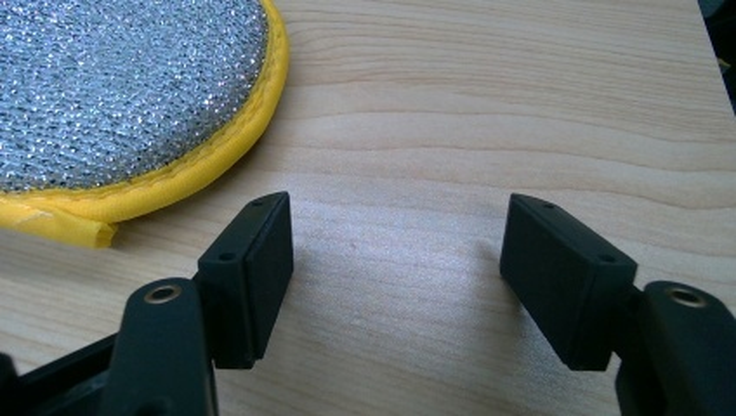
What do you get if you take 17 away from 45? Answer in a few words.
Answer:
You get 28.
How long would a straight line from the scrubber @ x=122, y=89 to the spot at pixel x=580, y=312 be? Give it in millimeters. Answer in JSON.
Answer:
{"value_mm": 127}
Does the scrubber @ x=122, y=89 or the spot at pixel x=629, y=165 sit farther from the camera? Answer in JSON.
Answer:
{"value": "spot at pixel x=629, y=165"}
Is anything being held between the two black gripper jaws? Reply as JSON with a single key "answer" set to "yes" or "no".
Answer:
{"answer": "no"}
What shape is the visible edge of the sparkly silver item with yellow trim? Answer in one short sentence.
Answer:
Its edge is rounded.
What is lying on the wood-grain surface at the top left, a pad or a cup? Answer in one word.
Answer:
Pad
Can you tell if the spot at pixel x=551, y=267 is closer to the camera than the spot at pixel x=431, y=264? Answer in JSON.
Answer:
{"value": true}
